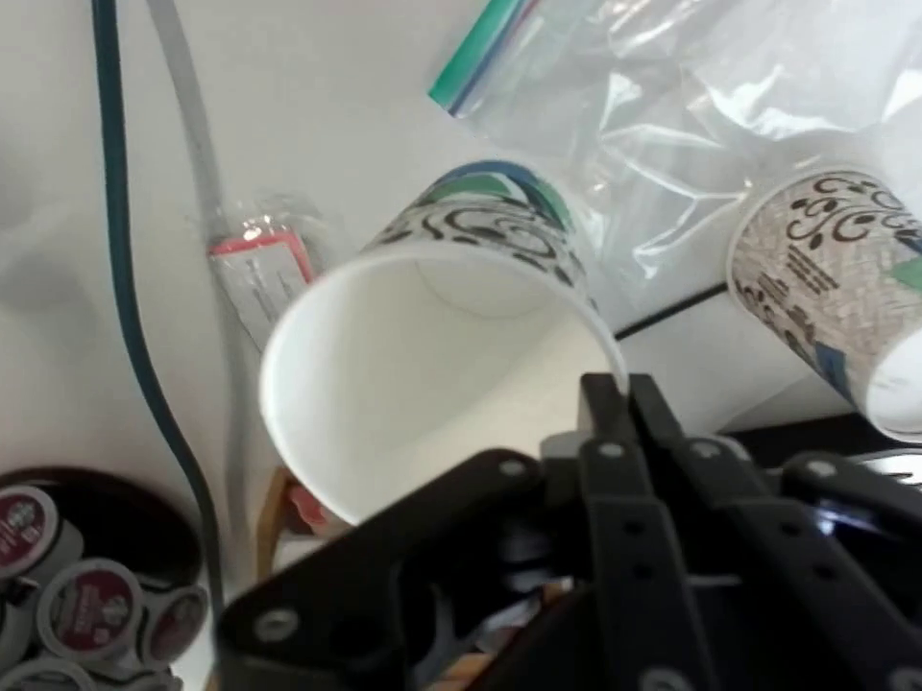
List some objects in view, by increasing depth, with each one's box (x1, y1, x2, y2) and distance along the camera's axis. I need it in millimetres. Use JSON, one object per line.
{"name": "clear plastic bag", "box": [207, 194, 345, 349], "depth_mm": 338}
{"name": "coffee pod", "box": [36, 559, 144, 665], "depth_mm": 373}
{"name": "green cable", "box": [92, 0, 224, 619], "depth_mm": 378}

